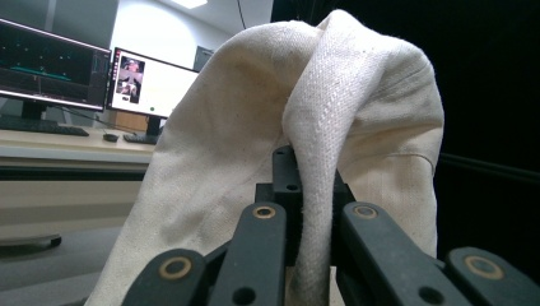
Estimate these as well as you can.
### If you measured from the camera, would the cloth @ (306, 128) or point (462, 124) be closer?
In this photo, of the cloth @ (306, 128) and point (462, 124), the one closer to the camera is the cloth @ (306, 128).

### Depth-wise, point (35, 91) or point (455, 139): which comes first?
Between point (455, 139) and point (35, 91), the nearer to the camera turns out to be point (455, 139).

### Could you estimate how far point (50, 37) is from the camera? Roughly is fine.
The distance from the camera to point (50, 37) is 1359 mm.

### If I'm looking through this camera, how far away is point (17, 129)? Roughly is fine.
The distance from the camera to point (17, 129) comes out to 1232 mm.

### What depth would a depth sensor at the camera report for point (493, 214)? Roughly is fine.
The distance from the camera to point (493, 214) comes out to 945 mm.

### Depth to point (262, 208), please. Roughly is fine.
Point (262, 208) appears at a camera distance of 76 mm.

### From the cloth @ (306, 128), how far is point (35, 91)? Roughly is fine.
The straight-line distance between the cloth @ (306, 128) and point (35, 91) is 1754 mm.

